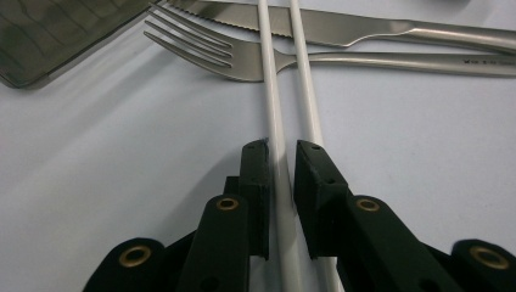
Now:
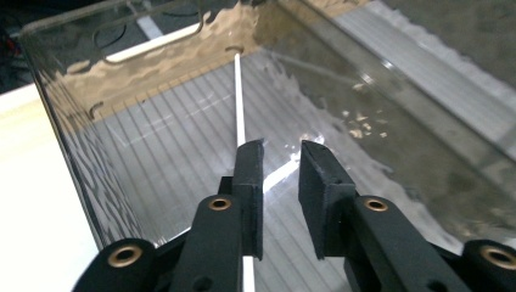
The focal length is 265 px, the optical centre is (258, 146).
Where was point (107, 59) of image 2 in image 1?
out of view
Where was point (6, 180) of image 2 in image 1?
out of view
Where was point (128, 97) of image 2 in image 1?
out of view
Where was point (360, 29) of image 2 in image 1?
out of view
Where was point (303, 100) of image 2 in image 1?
out of view
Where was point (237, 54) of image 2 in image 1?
out of view
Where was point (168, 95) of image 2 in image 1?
out of view
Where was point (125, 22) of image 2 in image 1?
out of view
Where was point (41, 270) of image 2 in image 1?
out of view
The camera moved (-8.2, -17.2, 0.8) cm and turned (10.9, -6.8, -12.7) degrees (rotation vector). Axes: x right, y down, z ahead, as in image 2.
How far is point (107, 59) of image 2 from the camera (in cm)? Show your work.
Same point in image 1: out of view, so can't triangulate
Estimated depth ~ 20.1 cm
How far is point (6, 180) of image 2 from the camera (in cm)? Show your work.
Same point in image 1: out of view, so can't triangulate
Estimated depth ~ 18.9 cm
